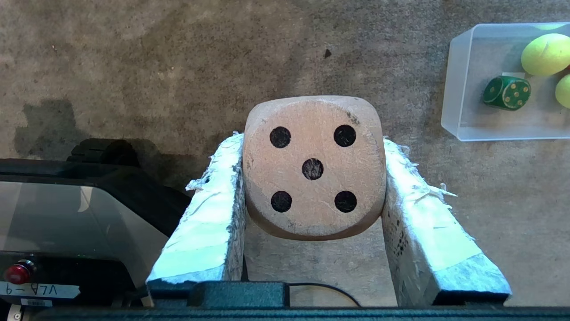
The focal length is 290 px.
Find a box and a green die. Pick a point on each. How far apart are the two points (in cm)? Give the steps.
Box: at (486, 49), depth ≈ 51.7 cm
Green die: at (507, 90), depth ≈ 48.8 cm
Offset across the image ≈ 8.3 cm
Depth offset = 51.7 - 48.8 = 2.9 cm
Total distance = sqrt(offset across the image^2 + depth offset^2) = sqrt(8.3^2 + 2.9^2) = 8.8 cm
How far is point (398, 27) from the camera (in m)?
0.509
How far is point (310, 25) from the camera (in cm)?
51.1
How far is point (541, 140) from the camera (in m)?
0.573
